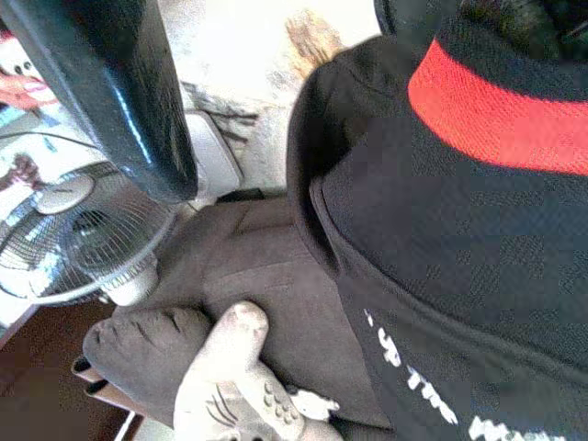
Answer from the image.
<question>hey which is further back, the spot at (272, 175) or the spot at (316, 336)</question>
<answer>Between the spot at (272, 175) and the spot at (316, 336), the object deeper in the scene is the spot at (272, 175).</answer>
<question>Say whether the spot at (272, 298) is located less than 1 m from the camera that shot this. Return a boolean.</question>
<answer>True</answer>
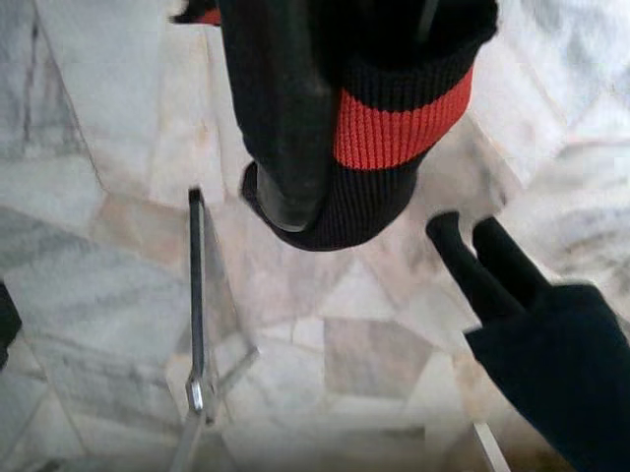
<question>hey which is further back, the spot at (531, 183) or the spot at (55, 106)</question>
<answer>Between the spot at (531, 183) and the spot at (55, 106), the object deeper in the scene is the spot at (531, 183).</answer>
<question>Say whether the spot at (80, 54) is located less than 1 m from the camera that shot this. Return a boolean.</question>
<answer>True</answer>
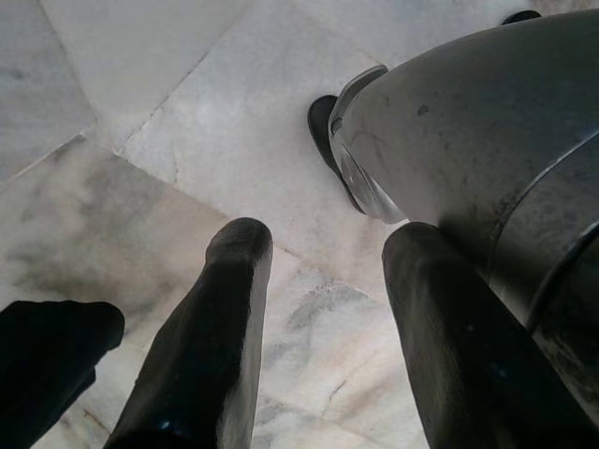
<question>Say whether the marble floor located at (187, 122) is located less than 0.4 m from the camera that shot this. Return a boolean.</question>
<answer>False</answer>
